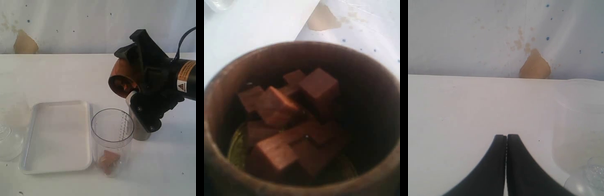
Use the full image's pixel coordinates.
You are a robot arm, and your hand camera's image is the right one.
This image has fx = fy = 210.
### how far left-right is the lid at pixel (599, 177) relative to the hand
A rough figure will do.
13 centimeters to the right

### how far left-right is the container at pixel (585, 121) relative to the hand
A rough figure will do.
12 centimeters to the right

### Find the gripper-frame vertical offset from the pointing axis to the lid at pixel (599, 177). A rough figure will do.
13 centimeters down

